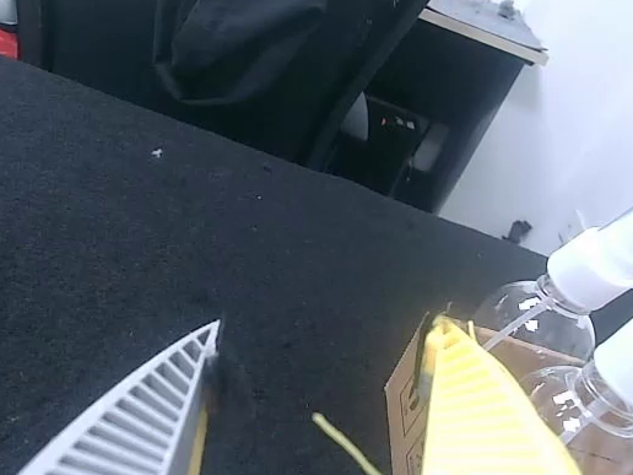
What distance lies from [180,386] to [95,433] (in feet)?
0.06

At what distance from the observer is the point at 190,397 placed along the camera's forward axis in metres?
0.10

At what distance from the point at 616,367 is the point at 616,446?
25mm

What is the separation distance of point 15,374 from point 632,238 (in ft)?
0.77

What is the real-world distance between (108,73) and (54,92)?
0.28 metres

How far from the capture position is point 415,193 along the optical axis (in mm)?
2154

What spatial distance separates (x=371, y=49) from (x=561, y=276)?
592mm

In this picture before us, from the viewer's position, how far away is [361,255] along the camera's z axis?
0.38m

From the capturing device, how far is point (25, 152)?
351mm

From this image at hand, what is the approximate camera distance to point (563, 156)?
1.74m

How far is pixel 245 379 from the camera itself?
0.27 metres

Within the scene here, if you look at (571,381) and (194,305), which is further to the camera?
(194,305)

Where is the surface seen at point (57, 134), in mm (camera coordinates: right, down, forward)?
(-180, -71, 380)

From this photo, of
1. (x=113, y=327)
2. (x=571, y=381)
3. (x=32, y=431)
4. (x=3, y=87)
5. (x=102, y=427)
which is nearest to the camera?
(x=102, y=427)

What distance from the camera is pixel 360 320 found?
32.8 cm

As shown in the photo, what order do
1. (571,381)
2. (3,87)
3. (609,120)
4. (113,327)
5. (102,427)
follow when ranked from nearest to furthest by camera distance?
(102,427), (571,381), (113,327), (3,87), (609,120)

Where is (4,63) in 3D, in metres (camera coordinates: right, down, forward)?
(-0.249, -0.139, 0.437)

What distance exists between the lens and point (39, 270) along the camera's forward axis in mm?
276

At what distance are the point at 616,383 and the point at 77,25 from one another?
69.3cm

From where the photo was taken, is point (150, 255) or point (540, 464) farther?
point (150, 255)

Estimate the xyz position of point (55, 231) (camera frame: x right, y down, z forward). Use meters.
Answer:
(-0.144, -0.003, 0.303)

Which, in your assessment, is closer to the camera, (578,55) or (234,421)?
(234,421)

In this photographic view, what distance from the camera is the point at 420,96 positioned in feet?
6.27
